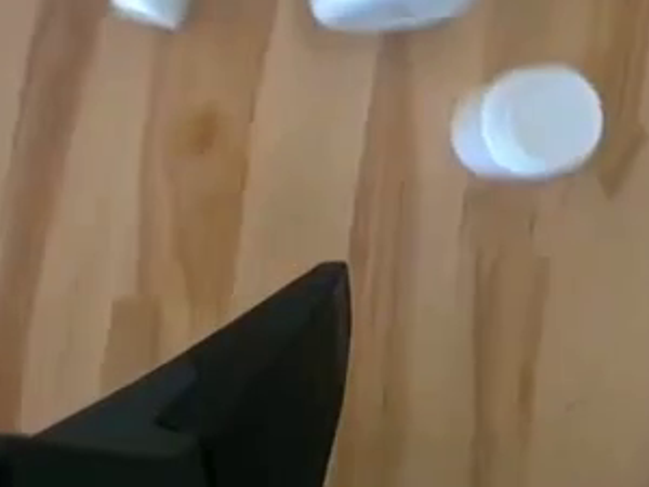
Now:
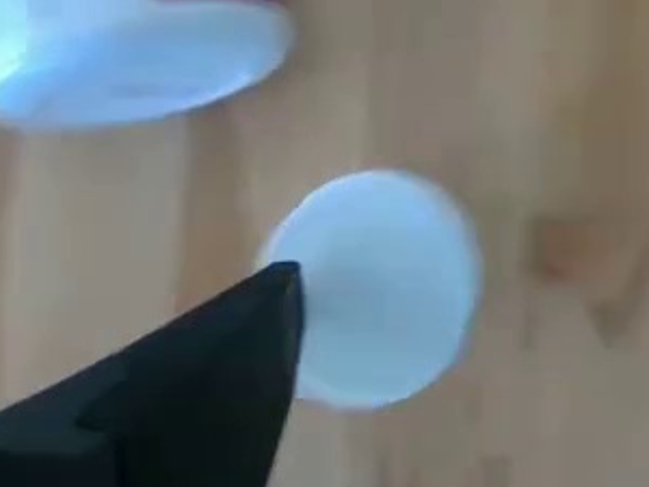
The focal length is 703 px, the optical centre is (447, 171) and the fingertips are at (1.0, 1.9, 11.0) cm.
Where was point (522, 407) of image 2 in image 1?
[560, 230]
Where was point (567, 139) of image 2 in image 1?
[594, 76]
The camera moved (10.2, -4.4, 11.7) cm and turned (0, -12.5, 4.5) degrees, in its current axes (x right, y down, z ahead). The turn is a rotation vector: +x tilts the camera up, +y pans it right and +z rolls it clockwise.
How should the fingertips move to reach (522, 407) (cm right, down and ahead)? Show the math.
Match in image 1: (560, 230)
Lens distortion: small
Without the rotation = (560, 230) rotated by (0, 12.5, -4.5) degrees = (730, 218)
Parallax in x = 730 − 522 = 208 px
Pixels from centre = 730 − 447 = 283 px
Depth = (focal length × move right − pixels from centre × move ahead) / parallax = (703 × 10.2 − 283 × 11.7) / 208 = (7170.6 − 3311.1) / 208 = 3859.5 / 208 = 18.6 cm
Right of the camera = (x − centre x) × depth / focal length = (522 − 447) × 18.6 / 703 = 2.0 cm
Down from the camera = (y − centre y) × depth / focal length = (407 − 171) × 18.6 / 703 = 6.2 cm
From the fingertips = (right, down, depth) − fingertips = (2.0, 6.2, 18.6) − (1.0, 1.9, 11.0) = (1.0, 4.3, 7.6) cm
Would closing now pinch that exact spot? no
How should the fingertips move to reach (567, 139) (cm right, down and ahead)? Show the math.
Match in image 1: (594, 76)
Lens distortion: small
Without the rotation = (594, 76) rotated by (0, 12.5, -4.5) degrees = (756, 51)
Parallax in x = 756 − 567 = 189 px
Pixels from centre = 756 − 447 = 309 px
Depth = (focal length × move right − pixels from centre × move ahead) / parallax = (703 × 10.2 − 309 × 11.7) / 189 = (7170.6 − 3615.3) / 189 = 3555.3 / 189 = 18.8 cm
Right of the camera = (x − centre x) × depth / focal length = (567 − 447) × 18.8 / 703 = 3.2 cm
Down from the camera = (y − centre y) × depth / focal length = (139 − 171) × 18.8 / 703 = -0.9 cm
From the fingertips = (right, down, depth) − fingertips = (3.2, -0.9, 18.8) − (1.0, 1.9, 11.0) = (2.2, -2.8, 7.8) cm
Would closing now pinch that exact spot? no
